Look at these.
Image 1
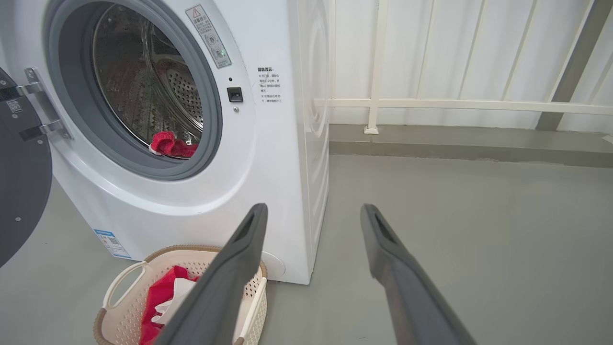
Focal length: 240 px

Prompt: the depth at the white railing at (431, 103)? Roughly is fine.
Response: ~117 cm

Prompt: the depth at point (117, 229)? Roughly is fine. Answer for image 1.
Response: ~61 cm

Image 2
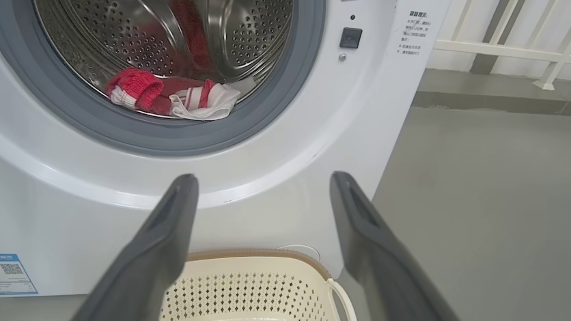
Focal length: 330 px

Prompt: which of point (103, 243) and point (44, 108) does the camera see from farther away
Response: point (103, 243)

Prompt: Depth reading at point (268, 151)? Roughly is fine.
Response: ~45 cm

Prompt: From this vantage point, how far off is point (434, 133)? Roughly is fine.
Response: ~126 cm

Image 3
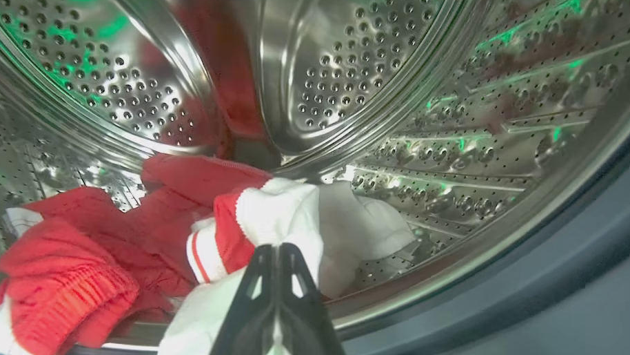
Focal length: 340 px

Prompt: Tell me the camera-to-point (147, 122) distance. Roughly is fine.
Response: ~40 cm

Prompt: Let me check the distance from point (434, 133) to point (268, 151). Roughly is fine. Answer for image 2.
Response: ~100 cm

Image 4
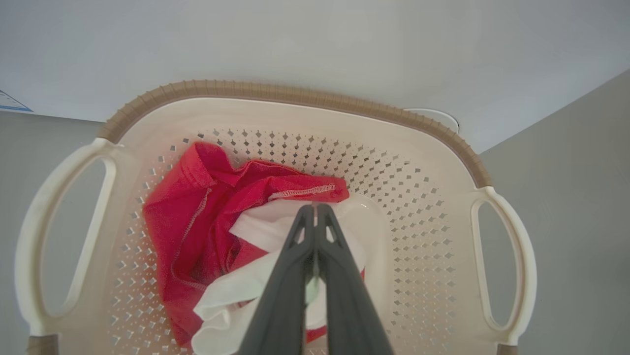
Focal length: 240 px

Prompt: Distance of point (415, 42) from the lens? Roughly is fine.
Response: ~18 cm

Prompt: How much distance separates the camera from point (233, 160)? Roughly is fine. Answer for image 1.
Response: ~44 cm

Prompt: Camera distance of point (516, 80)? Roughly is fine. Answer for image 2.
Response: ~168 cm

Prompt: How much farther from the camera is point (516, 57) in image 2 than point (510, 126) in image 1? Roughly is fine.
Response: 35 cm

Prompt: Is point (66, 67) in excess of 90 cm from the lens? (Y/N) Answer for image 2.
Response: N

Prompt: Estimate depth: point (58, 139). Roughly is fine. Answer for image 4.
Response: ~27 cm

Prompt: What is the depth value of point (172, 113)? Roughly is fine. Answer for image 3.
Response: ~40 cm

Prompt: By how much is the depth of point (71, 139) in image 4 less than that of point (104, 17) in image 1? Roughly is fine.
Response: 14 cm

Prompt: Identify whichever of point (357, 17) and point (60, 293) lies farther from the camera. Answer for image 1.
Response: point (357, 17)

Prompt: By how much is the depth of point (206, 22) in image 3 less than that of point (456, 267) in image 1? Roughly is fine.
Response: 29 cm

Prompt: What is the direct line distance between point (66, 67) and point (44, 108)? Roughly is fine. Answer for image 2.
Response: ~8 cm

